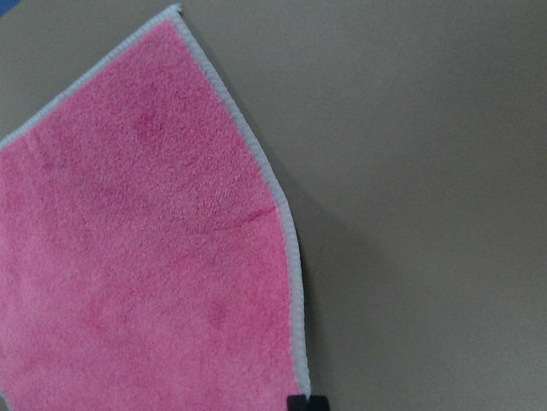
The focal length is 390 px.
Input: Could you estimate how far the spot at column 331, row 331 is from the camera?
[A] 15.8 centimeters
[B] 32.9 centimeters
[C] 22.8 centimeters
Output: [C]
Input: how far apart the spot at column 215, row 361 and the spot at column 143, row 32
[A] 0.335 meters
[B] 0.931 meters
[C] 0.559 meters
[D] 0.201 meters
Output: [D]
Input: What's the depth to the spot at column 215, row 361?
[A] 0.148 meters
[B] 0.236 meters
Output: [B]
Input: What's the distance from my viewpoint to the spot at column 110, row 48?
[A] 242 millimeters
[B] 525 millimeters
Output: [A]
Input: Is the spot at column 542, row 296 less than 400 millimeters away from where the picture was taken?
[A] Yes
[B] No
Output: [A]
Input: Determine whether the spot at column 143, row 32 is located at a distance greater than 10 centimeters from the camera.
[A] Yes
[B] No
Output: [A]
